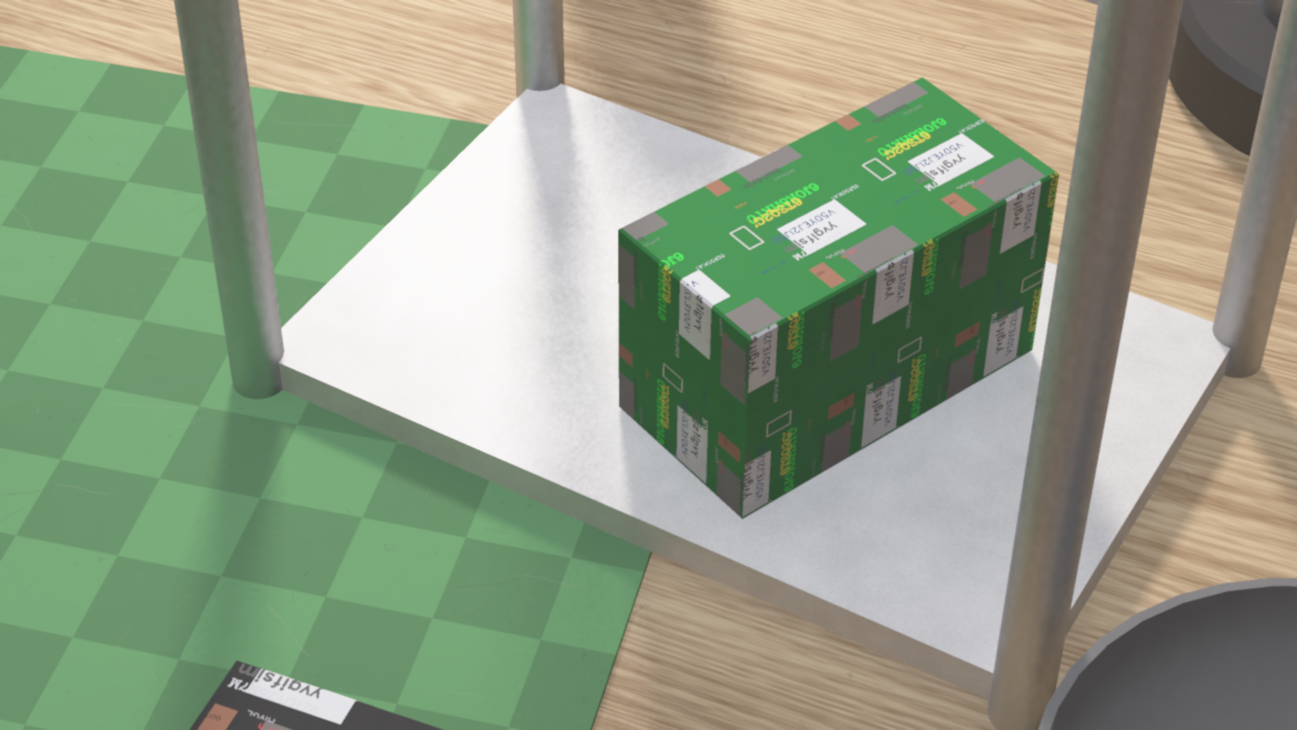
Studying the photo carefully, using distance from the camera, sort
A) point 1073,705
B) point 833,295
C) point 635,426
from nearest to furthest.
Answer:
point 1073,705 → point 833,295 → point 635,426

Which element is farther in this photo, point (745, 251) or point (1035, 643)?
point (745, 251)

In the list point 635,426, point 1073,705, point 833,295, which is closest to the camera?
point 1073,705

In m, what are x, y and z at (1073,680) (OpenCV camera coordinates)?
(0.114, 0.084, 0.666)

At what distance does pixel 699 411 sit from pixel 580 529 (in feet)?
0.183

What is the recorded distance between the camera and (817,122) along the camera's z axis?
914 millimetres

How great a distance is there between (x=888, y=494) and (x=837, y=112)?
0.682 ft

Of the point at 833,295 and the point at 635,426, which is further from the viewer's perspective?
the point at 635,426

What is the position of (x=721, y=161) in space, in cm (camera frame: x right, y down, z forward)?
(2.6, -7.1, 87.5)

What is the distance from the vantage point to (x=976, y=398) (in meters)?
0.789

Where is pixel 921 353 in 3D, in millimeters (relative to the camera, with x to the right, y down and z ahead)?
(83, -4, 761)

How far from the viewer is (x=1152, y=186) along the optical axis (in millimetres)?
889

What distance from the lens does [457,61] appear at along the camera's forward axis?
0.940m

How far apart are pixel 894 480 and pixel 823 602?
0.054m

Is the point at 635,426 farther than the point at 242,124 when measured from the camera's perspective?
Yes

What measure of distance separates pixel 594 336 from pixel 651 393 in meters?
0.054

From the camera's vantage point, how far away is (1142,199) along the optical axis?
57.4cm

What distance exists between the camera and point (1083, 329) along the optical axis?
59.8 centimetres

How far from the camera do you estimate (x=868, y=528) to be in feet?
2.455

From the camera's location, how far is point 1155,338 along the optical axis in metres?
0.810

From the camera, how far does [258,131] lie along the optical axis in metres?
0.905

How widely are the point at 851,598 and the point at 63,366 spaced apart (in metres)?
0.274

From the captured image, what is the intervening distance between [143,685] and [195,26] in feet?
0.622
